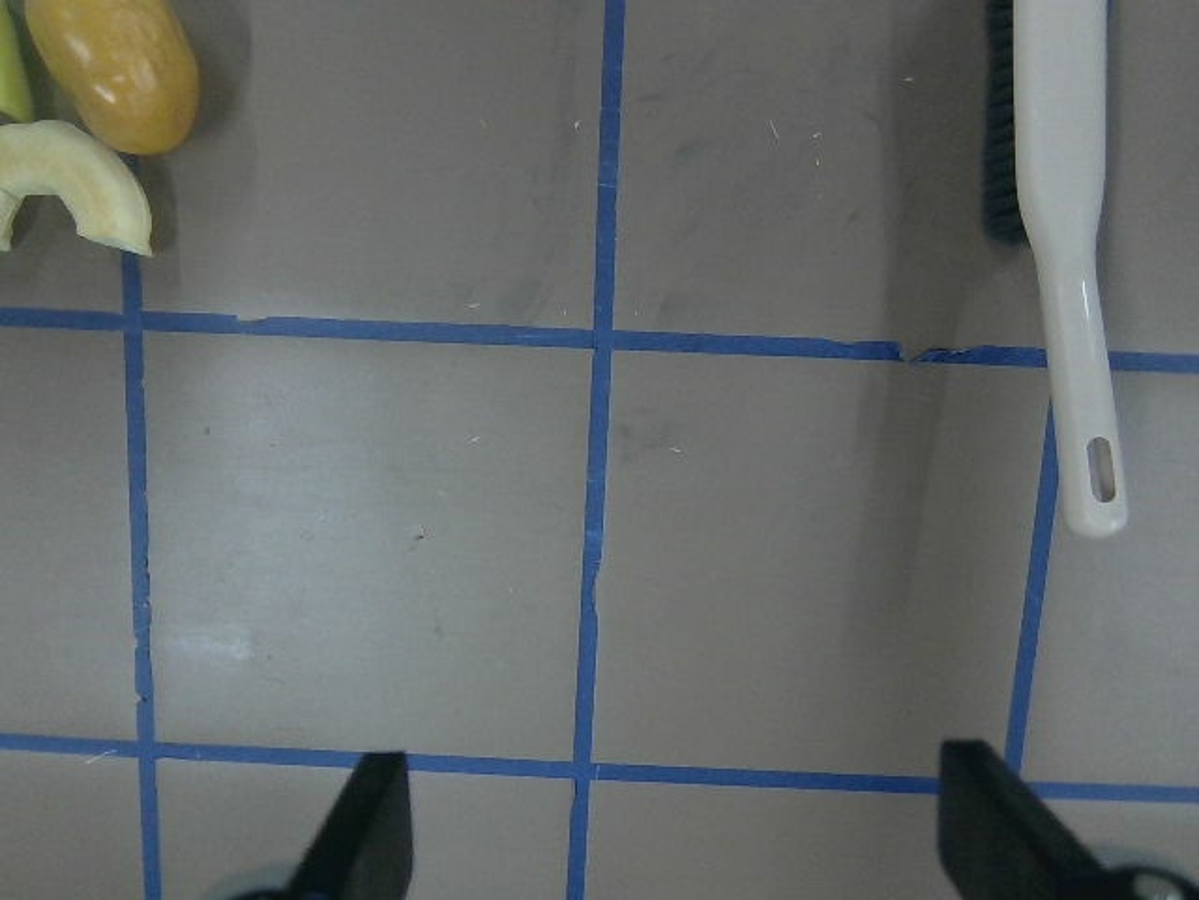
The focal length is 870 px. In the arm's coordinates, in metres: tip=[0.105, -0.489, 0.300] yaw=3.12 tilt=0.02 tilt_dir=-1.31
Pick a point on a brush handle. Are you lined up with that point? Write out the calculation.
Brush handle: at (1059, 38)
Where the gripper would land: (634, 513)
Gap right in the image ≈ 0.184 m
Gap up in the image ≈ 0.214 m
Image right, in the arm's axes = (cos(yaw), sin(yaw)) = (cos(3.12), sin(3.12)) = (-1.000, 0.022)
Image up, in the arm's axes = (-sin(yaw), cos(yaw)) = (-0.022, -1.000)
Move = gap right · image right + gap up · image up = 0.184 · (-1.000, 0.022) + 0.214 · (-0.022, -1.000) = (-0.189, -0.210) m
Target = tip + move = (0.105, -0.489) + (-0.189, -0.210) = (-0.084, -0.699) m
Distance to move = √((-0.189)² + (-0.210)²) = 0.283 m
Lined up (within 0.02 m)? 0.283 ≥ 0.02, so no
